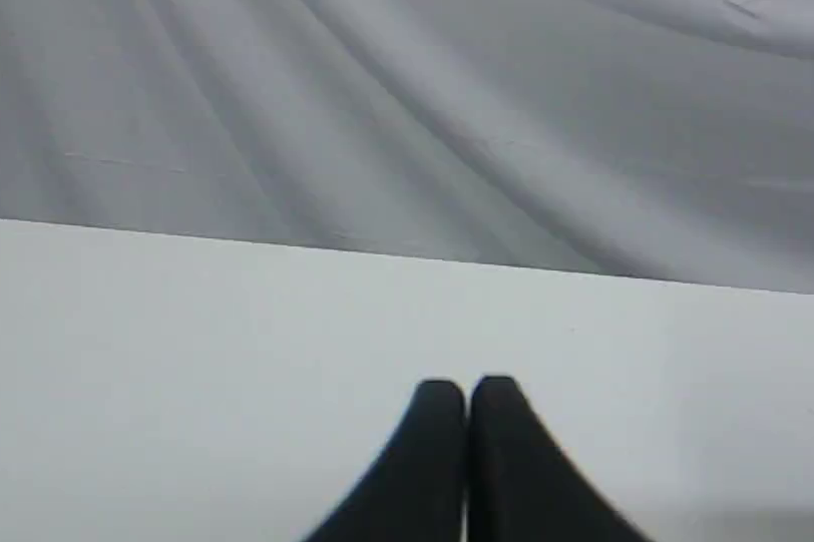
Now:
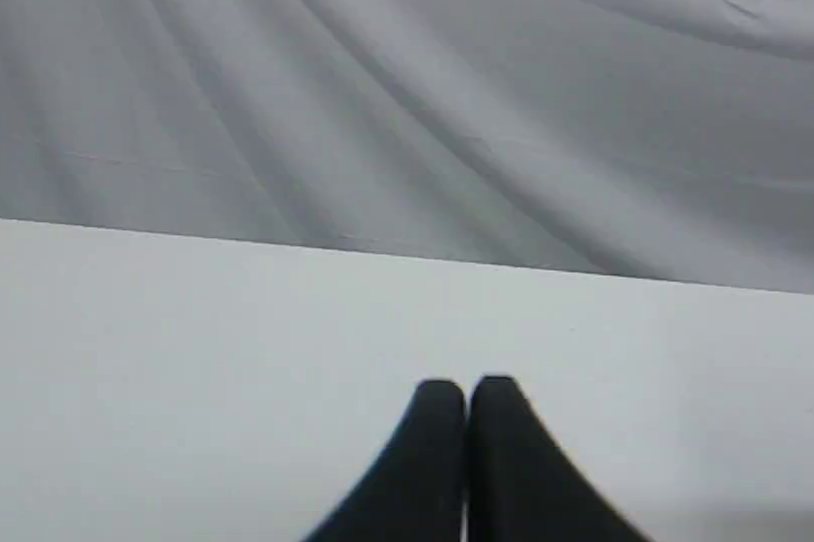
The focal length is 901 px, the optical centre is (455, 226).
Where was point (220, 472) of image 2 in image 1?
[217, 472]
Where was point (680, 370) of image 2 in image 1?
[679, 370]
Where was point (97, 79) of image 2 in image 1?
[97, 80]
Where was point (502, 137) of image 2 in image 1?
[502, 138]
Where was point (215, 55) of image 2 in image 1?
[214, 56]
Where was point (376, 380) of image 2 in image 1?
[374, 380]
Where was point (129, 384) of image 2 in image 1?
[127, 384]
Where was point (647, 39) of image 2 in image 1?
[646, 39]
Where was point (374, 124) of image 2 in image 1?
[374, 125]
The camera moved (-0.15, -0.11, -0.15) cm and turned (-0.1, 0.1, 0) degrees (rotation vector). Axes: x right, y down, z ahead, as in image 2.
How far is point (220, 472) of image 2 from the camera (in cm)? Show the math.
Match in image 1: (217, 472)
Lens distortion: small
Without the rotation = (217, 472) rotated by (0.1, -0.1, 0) degrees = (215, 470)
Parallax in x = 215 - 220 = -5 px, too small to triangulate
Depth by eye: about 45.0 cm
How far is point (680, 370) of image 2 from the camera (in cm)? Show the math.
Match in image 1: (679, 370)
Lens distortion: small
Without the rotation = (679, 370) rotated by (0.1, -0.1, 0) degrees = (677, 368)
Parallax in x = 677 - 680 = -3 px, too small to triangulate
Depth by eye: about 56.0 cm
